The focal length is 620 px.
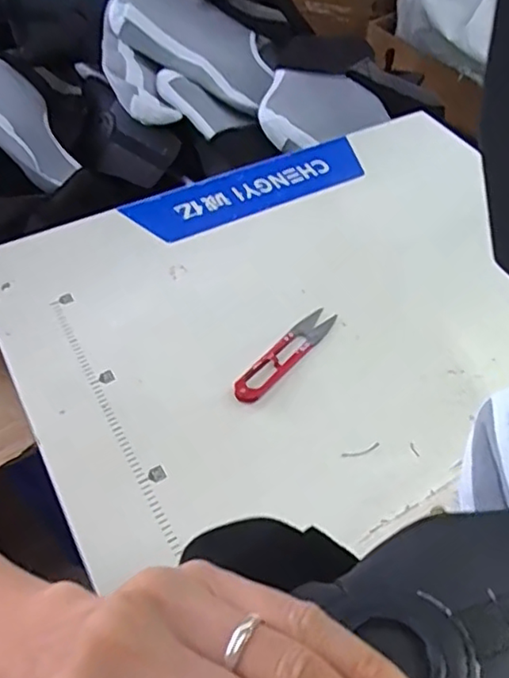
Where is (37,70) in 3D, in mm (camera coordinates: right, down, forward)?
(-263, -327, 779)

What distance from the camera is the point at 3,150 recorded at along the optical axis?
683 mm

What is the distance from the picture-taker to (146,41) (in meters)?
0.80

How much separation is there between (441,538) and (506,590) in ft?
0.09

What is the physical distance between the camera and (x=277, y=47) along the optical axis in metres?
0.85

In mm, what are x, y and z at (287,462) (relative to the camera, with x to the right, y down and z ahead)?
(24, 89, 444)

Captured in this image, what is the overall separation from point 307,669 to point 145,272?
1.484ft

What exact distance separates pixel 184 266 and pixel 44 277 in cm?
12.4

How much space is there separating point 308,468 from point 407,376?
4.86 inches

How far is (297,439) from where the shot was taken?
0.45 m

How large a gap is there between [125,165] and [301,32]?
30.2cm

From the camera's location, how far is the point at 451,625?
19.3 cm

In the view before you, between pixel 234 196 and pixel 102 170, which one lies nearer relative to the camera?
pixel 234 196

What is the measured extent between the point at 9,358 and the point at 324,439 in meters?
0.27

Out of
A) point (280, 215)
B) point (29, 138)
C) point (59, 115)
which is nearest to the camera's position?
point (280, 215)

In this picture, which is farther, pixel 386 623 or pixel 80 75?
pixel 80 75

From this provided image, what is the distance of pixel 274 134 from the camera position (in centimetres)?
75.3

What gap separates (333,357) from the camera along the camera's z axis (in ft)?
1.67

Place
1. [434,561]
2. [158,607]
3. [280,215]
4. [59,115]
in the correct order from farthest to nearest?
[59,115] → [280,215] → [434,561] → [158,607]

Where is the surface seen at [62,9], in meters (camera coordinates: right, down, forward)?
(-0.235, -0.406, 0.787)

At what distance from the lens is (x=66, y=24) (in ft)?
2.65

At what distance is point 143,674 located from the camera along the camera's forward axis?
0.15 meters

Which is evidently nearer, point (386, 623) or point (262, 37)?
point (386, 623)
